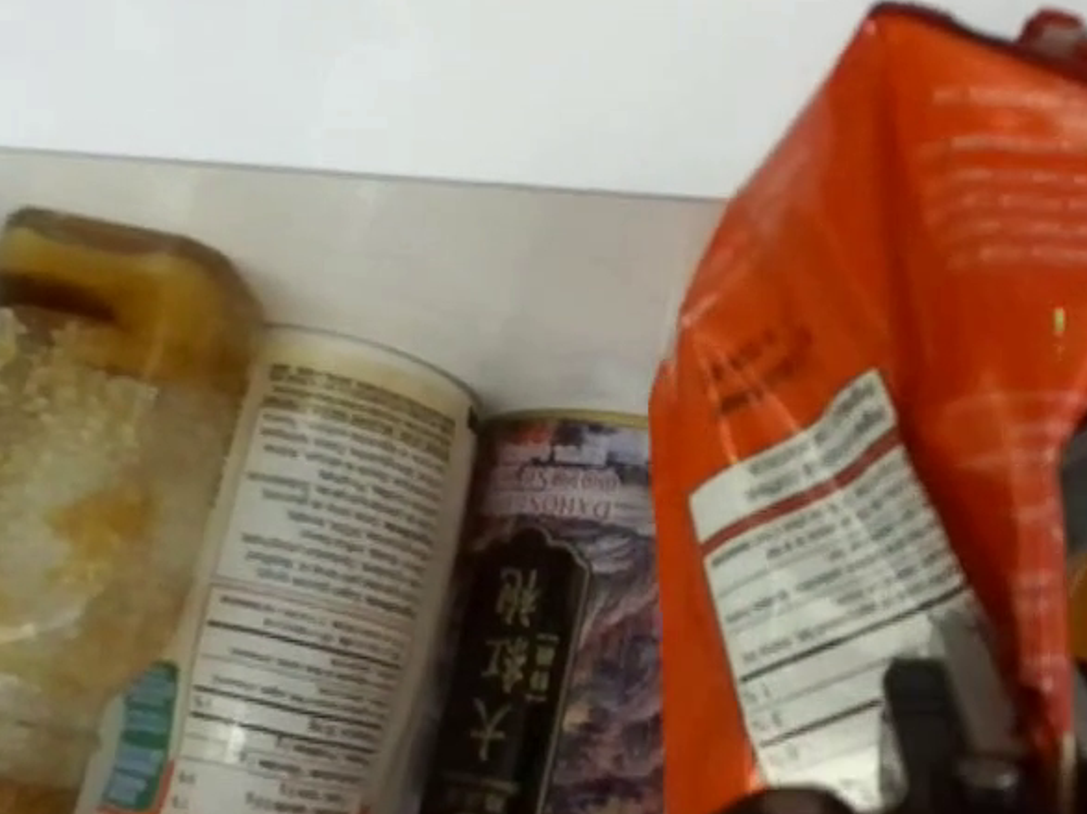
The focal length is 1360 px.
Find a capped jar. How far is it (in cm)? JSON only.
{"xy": [274, 661], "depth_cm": 27.7}
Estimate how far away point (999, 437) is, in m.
0.144
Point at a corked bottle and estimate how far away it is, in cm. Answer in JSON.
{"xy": [60, 530], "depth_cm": 24.2}
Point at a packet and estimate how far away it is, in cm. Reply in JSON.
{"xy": [887, 308], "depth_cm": 15.6}
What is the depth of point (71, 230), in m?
0.248
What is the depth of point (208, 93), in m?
0.221
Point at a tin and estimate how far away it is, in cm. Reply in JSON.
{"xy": [552, 716], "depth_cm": 30.8}
